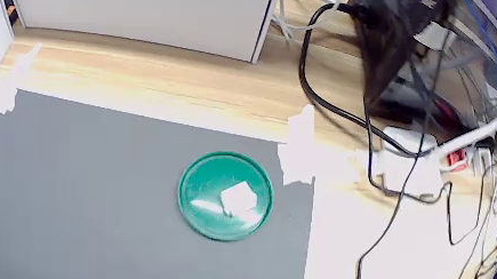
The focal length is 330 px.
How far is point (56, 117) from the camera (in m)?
0.312
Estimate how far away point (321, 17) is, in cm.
43.2
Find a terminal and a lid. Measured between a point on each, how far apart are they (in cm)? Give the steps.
Terminal: pixel (239, 198), depth ≈ 28.9 cm
Lid: pixel (203, 184), depth ≈ 29.3 cm
Difference in the image plane ≈ 3.4 cm
Depth difference = 29.3 - 28.9 = 0.4 cm
Distance = sqrt(difference in the image plane^2 + depth difference^2) = sqrt(3.4^2 + 0.4^2) = 3.4 cm
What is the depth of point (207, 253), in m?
0.263
